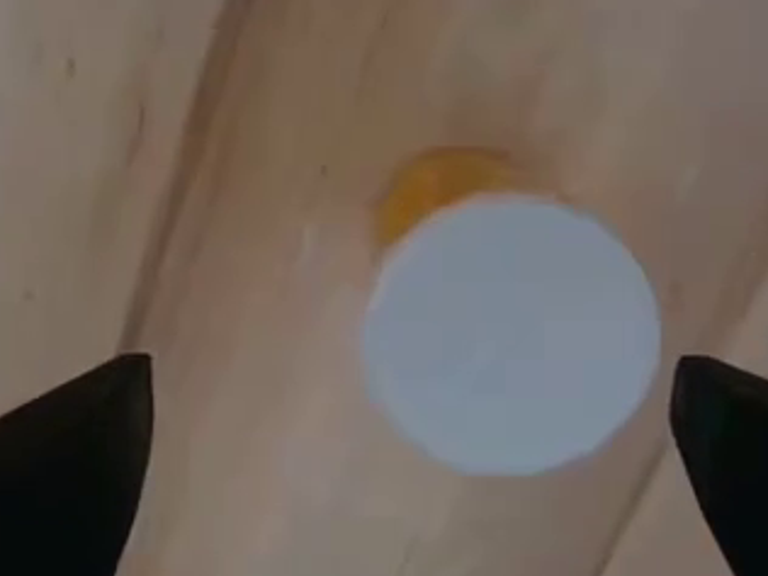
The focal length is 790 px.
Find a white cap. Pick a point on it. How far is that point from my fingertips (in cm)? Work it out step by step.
Where the fingertips would meet: pixel (428, 397), depth ≈ 11.0 cm
White cap: pixel (509, 329), depth ≈ 11.8 cm
Forward = object depth - fingertip depth = 11.8 - 11.0 = 0.8 cm
Right of the fingertips ≈ 1.3 cm
Down from the fingertips ≈ -0.9 cm
Distance = √(forward² + right² + down²) = √(0.8² + 1.3² + (-0.9)²) = 1.8 cm
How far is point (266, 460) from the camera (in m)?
0.201
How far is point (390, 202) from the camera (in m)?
0.175
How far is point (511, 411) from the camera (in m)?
0.121
